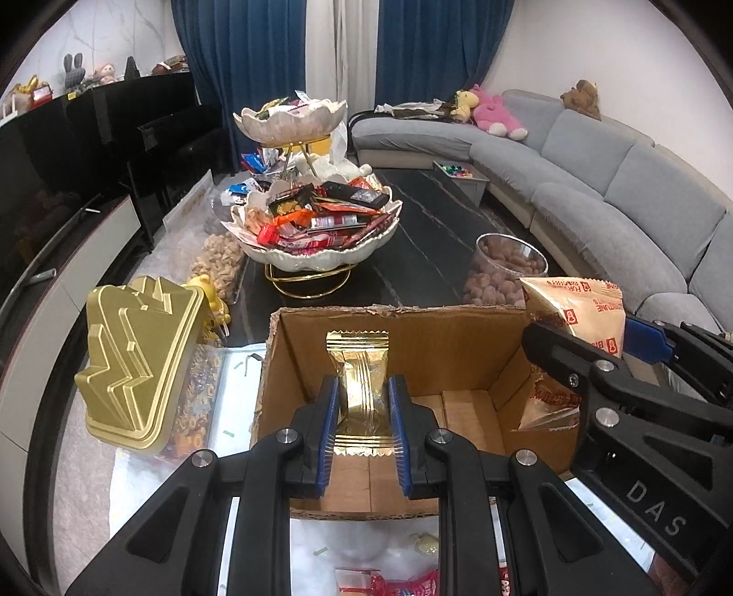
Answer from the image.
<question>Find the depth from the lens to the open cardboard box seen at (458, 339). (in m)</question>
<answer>0.240 m</answer>
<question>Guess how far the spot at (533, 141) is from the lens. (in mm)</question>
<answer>1515 mm</answer>
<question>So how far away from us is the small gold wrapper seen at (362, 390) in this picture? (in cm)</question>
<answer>11.7 cm</answer>
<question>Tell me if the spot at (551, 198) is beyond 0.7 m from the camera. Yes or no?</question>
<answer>yes</answer>
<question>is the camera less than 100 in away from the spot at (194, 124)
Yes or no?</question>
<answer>yes</answer>
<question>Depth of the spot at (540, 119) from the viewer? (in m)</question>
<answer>1.418 m</answer>
